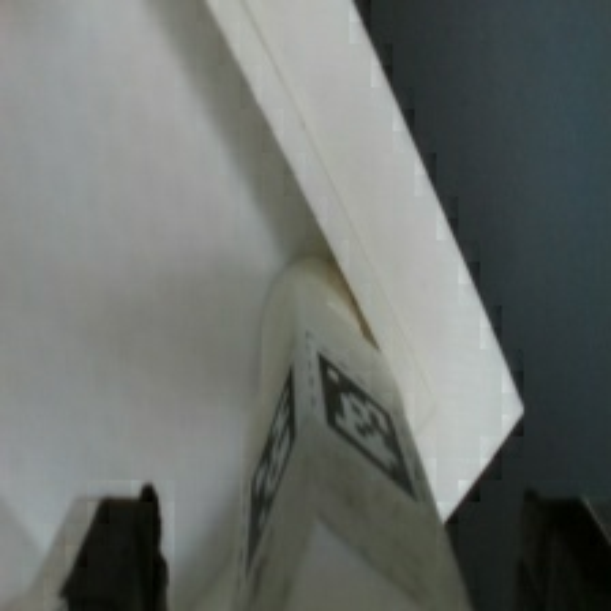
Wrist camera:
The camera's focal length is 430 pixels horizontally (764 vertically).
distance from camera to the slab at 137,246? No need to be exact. About 14 centimetres.
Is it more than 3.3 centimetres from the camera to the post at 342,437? Yep.
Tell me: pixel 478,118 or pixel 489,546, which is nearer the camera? Pixel 478,118.
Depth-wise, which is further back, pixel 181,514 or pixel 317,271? Pixel 181,514.
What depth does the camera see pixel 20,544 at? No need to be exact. About 16 centimetres.
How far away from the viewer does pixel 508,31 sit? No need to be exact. About 14 centimetres.
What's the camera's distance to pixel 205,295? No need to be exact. About 15 centimetres.
